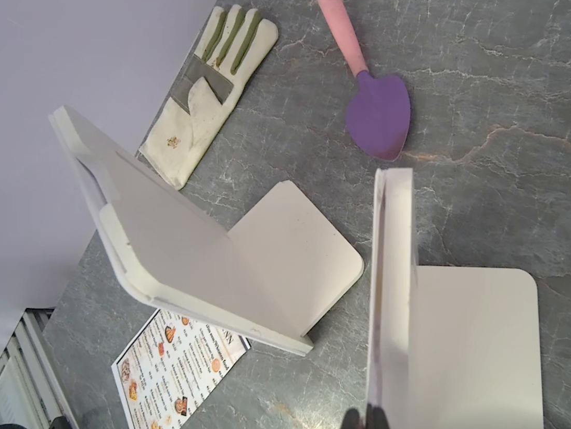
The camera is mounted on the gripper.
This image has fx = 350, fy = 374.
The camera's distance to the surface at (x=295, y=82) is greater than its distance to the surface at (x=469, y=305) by 18.5cm.
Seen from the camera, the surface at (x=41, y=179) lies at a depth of 60.7cm.
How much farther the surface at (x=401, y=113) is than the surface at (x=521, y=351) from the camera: 10.7cm.
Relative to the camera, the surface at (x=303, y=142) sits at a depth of 41.7cm.
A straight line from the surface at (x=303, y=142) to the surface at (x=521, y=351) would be 29.8cm long.
